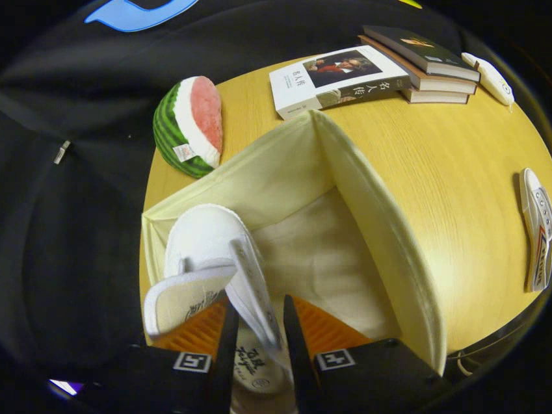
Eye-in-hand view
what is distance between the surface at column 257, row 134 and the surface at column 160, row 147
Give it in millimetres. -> 208 mm
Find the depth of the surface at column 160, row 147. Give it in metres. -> 0.390 m
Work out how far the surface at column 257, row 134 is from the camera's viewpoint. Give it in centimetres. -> 40.6 cm
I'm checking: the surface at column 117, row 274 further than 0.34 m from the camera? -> yep
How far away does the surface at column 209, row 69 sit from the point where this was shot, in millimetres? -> 519 mm
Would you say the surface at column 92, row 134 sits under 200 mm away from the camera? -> nope
